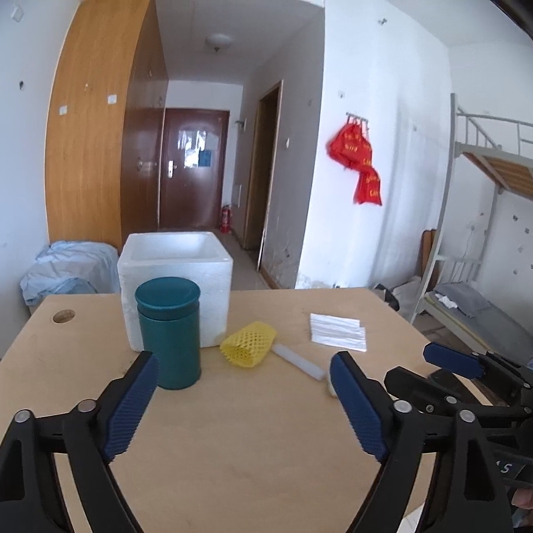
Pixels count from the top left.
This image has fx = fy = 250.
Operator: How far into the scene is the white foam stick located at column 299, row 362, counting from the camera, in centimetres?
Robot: 41.5
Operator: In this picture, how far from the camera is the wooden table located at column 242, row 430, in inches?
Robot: 11.5
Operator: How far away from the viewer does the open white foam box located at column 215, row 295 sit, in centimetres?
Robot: 39.4
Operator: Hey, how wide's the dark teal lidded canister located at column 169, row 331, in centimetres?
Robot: 7.8
